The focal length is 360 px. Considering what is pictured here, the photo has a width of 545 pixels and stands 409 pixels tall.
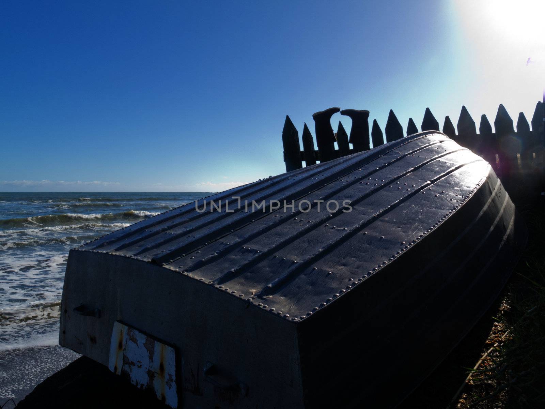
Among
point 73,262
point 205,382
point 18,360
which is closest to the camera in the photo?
point 205,382

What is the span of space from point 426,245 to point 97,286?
8.32 feet

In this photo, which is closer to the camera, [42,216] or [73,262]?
[73,262]

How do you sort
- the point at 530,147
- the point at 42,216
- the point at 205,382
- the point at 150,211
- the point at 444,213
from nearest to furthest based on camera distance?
the point at 205,382 → the point at 444,213 → the point at 530,147 → the point at 42,216 → the point at 150,211

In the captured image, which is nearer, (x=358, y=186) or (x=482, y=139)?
(x=358, y=186)

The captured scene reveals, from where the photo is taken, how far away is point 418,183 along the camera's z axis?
3.21 metres

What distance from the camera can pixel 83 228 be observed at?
48.6 feet

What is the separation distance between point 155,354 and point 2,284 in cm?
580

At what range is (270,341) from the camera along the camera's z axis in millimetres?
1751

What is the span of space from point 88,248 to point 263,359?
2.20 m

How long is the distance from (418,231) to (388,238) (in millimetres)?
236

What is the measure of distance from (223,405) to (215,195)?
9.80 feet

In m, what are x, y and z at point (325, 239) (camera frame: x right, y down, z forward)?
(0.35, 0.23, 2.41)

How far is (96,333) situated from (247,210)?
1.59 m

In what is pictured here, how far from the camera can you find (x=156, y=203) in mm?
33656

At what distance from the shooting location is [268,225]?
277 centimetres

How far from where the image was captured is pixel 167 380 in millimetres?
2279

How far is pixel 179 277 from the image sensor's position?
2.23 metres

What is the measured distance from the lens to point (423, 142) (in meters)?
4.35

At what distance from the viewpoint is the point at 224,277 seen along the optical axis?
6.97ft

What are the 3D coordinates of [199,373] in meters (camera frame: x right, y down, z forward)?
(-0.43, 0.99, 2.11)

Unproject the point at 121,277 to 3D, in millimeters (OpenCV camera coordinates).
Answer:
(-1132, 546, 2676)
